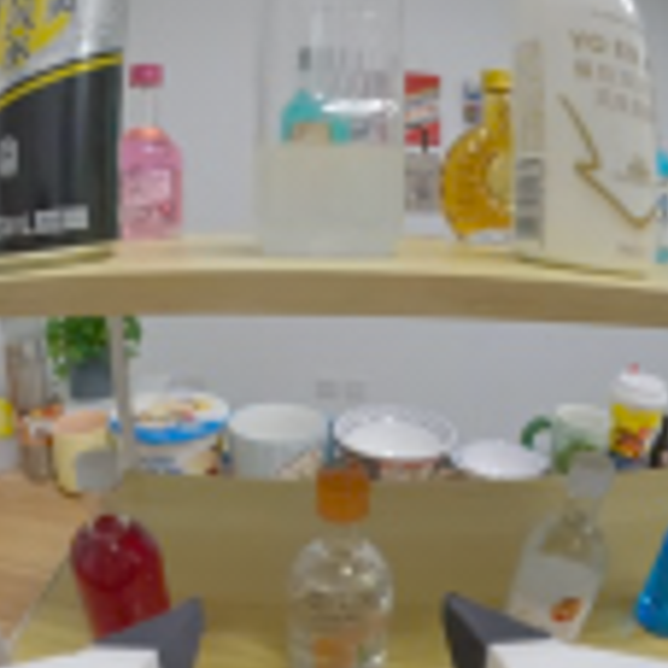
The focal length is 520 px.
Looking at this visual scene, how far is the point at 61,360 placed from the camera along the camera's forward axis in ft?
4.021

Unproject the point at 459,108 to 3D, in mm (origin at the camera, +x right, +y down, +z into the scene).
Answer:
(498, -887, 1829)

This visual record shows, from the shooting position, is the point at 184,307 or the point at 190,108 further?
the point at 190,108

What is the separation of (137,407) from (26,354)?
0.165m

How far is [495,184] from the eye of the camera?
9.48 inches

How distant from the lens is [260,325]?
2.024 m

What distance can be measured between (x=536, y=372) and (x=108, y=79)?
217.2 centimetres

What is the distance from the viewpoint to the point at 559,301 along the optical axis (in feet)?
0.406

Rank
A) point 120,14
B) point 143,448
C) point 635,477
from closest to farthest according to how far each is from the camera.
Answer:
point 120,14 < point 635,477 < point 143,448

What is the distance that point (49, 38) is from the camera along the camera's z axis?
0.379ft

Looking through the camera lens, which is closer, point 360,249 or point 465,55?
point 360,249

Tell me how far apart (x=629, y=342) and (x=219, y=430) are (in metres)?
2.093

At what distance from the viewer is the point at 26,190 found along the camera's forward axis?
125 millimetres

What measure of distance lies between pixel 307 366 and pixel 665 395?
157.1 cm

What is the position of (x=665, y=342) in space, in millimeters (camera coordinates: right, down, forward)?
(1569, 20, 2057)

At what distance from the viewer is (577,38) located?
5.02 inches

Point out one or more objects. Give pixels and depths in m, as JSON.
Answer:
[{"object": "tall white bottle", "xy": [583, 84], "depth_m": 0.131}, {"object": "black-and-yellow can", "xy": [49, 67], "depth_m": 0.118}, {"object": "small pink bottle", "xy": [149, 172], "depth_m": 0.236}, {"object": "two-level wooden rack", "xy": [389, 290], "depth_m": 0.122}, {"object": "red bottle", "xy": [114, 571], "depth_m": 0.166}, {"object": "orange-yellow bottle", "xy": [483, 167], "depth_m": 0.240}]

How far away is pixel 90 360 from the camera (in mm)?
1272
